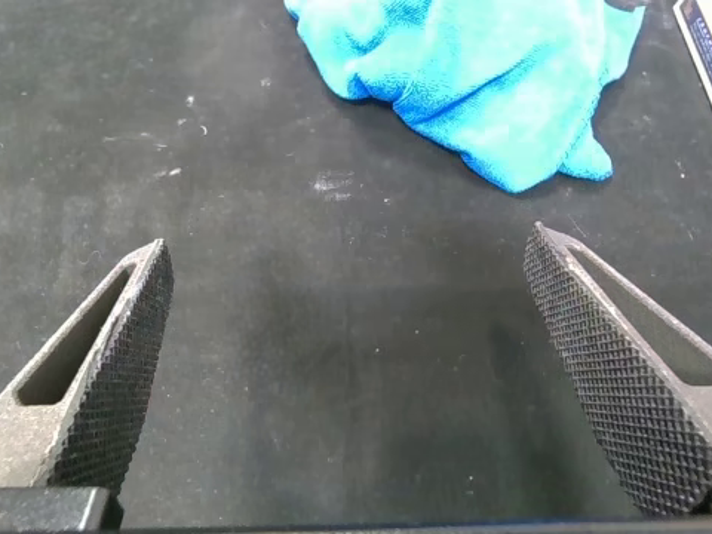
Need the farther of the surface at (178, 404) and the surface at (2, 77) from the camera.
Answer:
the surface at (2, 77)
Depth to the surface at (577, 186), please.
Answer:
23.5 centimetres
Taking depth into account, what's the distance between the surface at (386, 123) and the surface at (448, 71)?
Answer:
4.0 centimetres
How much distance separates the camera from the surface at (386, 123)?
Answer:
24.3 centimetres
Measure how far the surface at (577, 186) and the surface at (2, 77) are from each other.
Answer:
30.2 centimetres
Need the closer of the surface at (448, 71) and the surface at (518, 445) to the camera.
Answer:
the surface at (518, 445)
I want to know how far the surface at (518, 445) is from the surface at (178, 404).
Answer:
13.1 centimetres
